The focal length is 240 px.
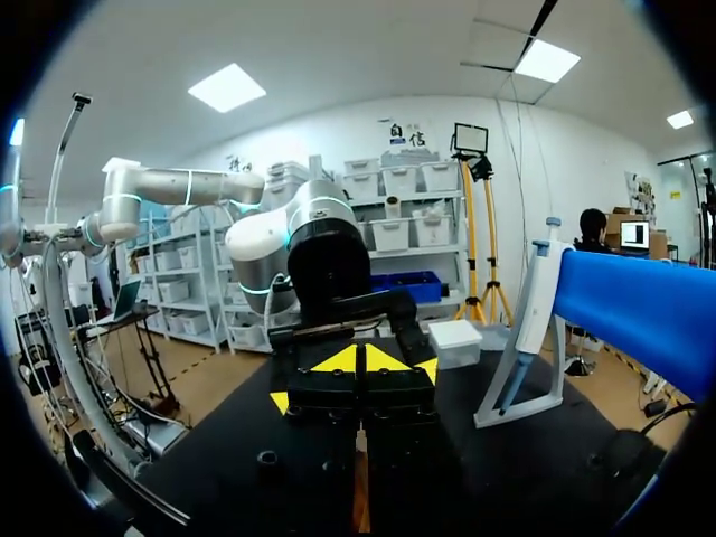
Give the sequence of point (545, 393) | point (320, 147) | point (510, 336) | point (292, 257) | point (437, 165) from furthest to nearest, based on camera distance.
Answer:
point (320, 147), point (437, 165), point (545, 393), point (510, 336), point (292, 257)

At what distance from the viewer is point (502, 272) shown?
2.144 meters

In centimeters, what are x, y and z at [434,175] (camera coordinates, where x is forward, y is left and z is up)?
(168.5, -55.6, 66.7)

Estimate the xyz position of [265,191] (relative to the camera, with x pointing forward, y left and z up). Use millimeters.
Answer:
(1918, 863, 618)

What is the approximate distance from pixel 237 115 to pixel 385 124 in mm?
1673

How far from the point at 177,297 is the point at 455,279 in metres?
3.376

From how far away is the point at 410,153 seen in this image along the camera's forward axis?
2180 millimetres

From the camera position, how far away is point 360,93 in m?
2.040

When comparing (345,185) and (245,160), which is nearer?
(345,185)

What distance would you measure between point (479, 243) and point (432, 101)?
1.637m

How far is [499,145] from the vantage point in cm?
203.5

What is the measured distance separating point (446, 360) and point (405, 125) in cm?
238.7

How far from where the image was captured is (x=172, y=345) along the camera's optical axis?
2.201 metres

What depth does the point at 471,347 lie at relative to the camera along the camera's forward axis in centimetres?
44.8

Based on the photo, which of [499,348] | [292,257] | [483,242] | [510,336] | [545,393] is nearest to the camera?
[292,257]

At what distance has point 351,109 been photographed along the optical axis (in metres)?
2.230

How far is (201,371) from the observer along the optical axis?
1687mm

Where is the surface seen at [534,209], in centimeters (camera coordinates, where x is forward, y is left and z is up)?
(204.2, -187.5, 56.3)

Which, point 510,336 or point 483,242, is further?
point 483,242

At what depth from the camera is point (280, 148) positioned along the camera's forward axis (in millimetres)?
2388

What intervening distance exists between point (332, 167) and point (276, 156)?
0.717 m

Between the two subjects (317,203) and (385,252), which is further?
(385,252)

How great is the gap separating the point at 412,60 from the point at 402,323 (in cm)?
229.7
